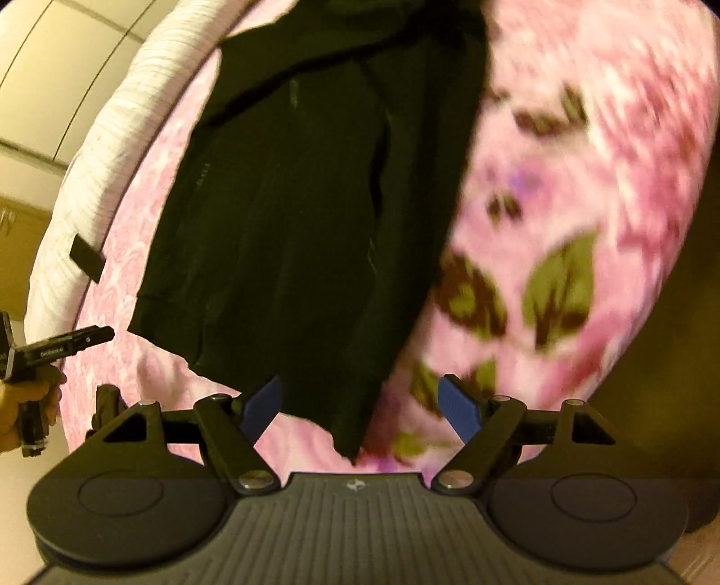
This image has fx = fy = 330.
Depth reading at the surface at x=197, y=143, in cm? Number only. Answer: 45.9
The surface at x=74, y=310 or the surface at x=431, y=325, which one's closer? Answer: surface at x=431, y=325
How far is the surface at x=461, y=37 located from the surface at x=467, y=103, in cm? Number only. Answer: 10.3
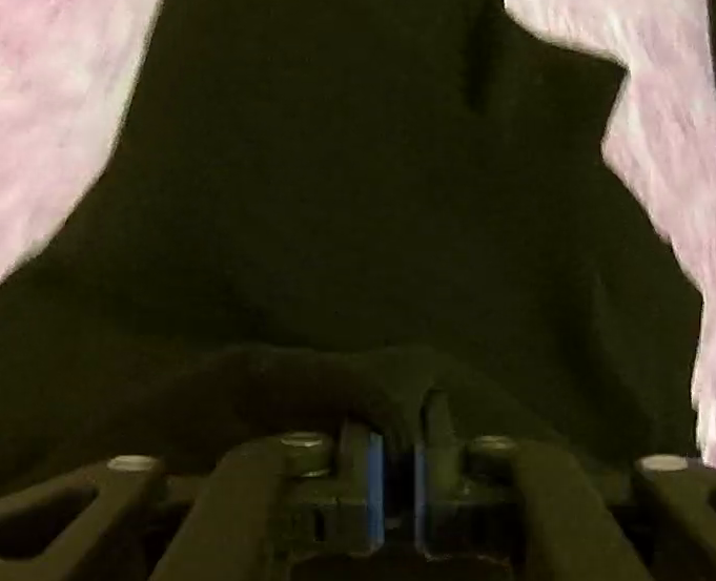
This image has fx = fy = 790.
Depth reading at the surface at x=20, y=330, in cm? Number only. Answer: 30.8
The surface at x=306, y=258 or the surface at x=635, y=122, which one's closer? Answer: surface at x=306, y=258
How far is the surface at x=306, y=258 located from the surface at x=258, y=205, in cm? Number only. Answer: 3.7
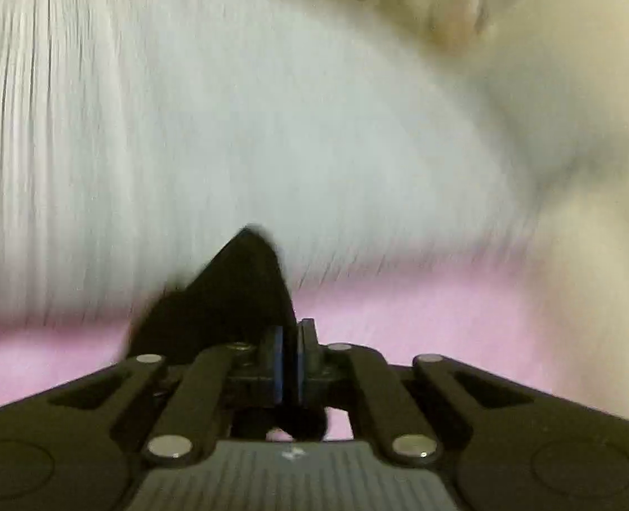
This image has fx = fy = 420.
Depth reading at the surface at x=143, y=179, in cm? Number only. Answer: 24.6
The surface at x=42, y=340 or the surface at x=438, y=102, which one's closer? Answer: surface at x=42, y=340
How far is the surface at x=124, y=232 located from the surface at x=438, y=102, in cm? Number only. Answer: 58.7
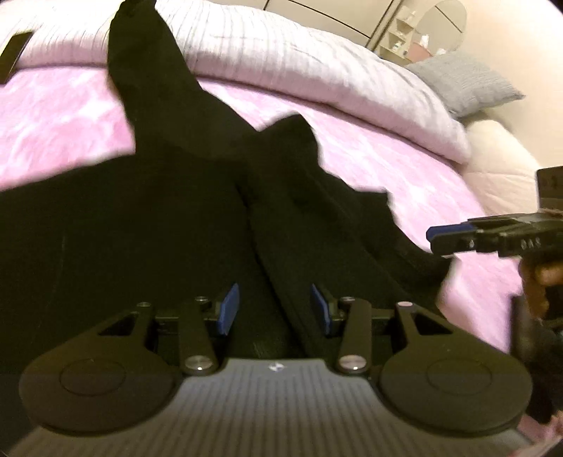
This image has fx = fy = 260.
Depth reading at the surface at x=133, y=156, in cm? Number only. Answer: 23.3
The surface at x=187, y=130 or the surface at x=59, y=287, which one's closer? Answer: surface at x=59, y=287
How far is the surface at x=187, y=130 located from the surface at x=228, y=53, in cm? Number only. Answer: 26.0
